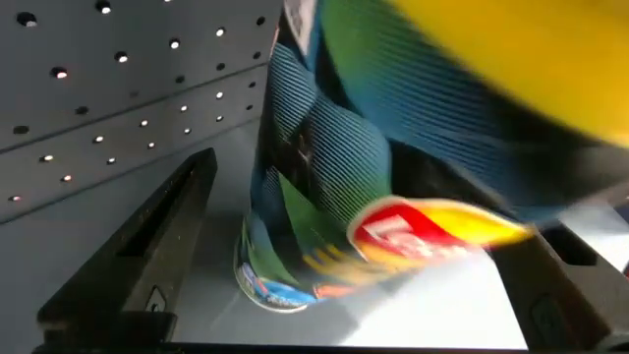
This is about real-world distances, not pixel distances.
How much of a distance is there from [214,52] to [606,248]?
1.201 ft

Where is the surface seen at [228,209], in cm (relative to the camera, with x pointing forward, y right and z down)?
(20.6, -5.4, 1.8)

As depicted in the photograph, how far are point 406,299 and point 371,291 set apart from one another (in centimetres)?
2.6

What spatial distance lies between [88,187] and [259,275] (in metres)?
0.123

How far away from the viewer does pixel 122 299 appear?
0.209 feet

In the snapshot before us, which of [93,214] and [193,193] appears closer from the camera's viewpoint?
[193,193]

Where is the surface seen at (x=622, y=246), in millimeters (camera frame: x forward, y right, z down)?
(297, 290, 61)

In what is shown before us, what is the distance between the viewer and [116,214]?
187 mm

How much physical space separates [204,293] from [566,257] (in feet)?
0.550

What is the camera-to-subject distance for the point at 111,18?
118 millimetres

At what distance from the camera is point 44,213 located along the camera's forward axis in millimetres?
177

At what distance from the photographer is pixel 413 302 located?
21.6 cm

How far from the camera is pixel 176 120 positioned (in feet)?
0.613

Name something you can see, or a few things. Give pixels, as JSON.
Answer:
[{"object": "can", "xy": [324, 197]}]

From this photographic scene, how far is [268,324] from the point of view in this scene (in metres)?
0.185

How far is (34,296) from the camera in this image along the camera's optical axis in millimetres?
160

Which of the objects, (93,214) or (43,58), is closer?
(43,58)

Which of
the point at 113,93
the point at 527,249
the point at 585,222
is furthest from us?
the point at 585,222
